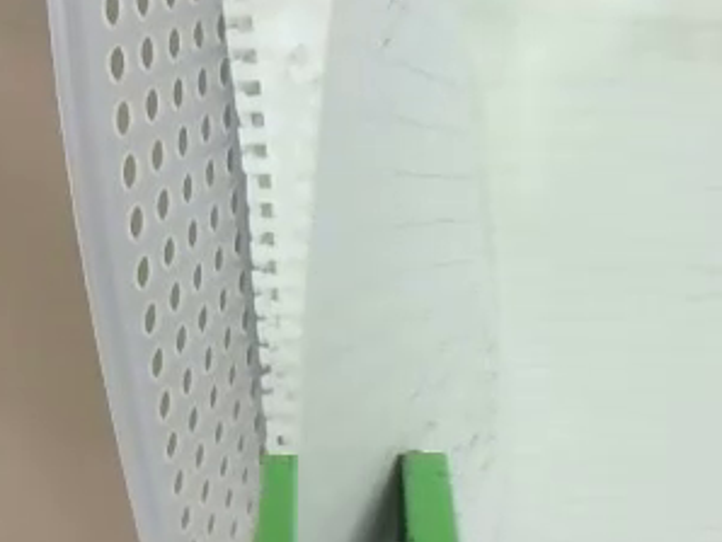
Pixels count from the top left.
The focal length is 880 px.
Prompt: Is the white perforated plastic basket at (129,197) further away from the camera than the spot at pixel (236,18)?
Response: No.

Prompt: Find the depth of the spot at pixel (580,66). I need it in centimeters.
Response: Roughly 20.0 cm.

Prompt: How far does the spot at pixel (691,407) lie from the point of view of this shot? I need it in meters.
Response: Maybe 0.228 m.

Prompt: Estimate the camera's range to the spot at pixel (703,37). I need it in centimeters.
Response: That's 19.0 cm.

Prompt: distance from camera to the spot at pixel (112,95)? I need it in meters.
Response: It's 0.177 m away.

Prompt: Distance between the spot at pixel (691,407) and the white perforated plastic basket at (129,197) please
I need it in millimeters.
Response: Around 156 mm, point to point.

